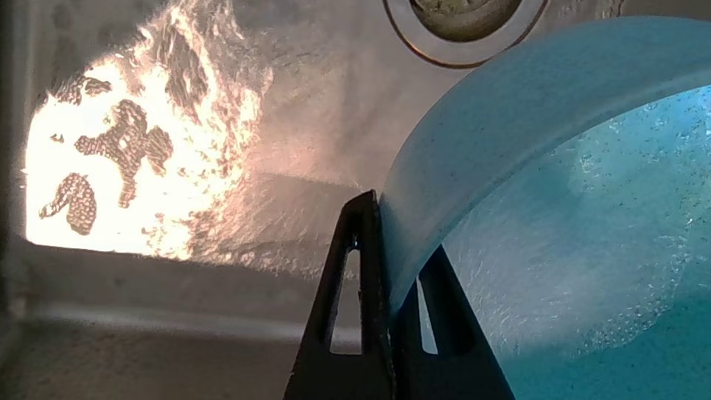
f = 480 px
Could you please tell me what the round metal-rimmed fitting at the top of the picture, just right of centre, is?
A sink drain

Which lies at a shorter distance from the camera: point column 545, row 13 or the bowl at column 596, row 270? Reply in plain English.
Should be the bowl at column 596, row 270.

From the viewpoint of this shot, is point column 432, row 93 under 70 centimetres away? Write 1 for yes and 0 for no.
1

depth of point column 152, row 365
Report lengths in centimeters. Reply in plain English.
Looks like 28.4 centimetres.

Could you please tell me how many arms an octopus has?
Eight arms

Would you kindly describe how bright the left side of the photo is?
A patch on the left is very bright and overexposed, while the area around it is much darker.

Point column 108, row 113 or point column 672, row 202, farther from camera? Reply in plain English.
It would be point column 108, row 113.

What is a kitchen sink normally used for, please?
It is normally used for washing things such as dishes and hands.

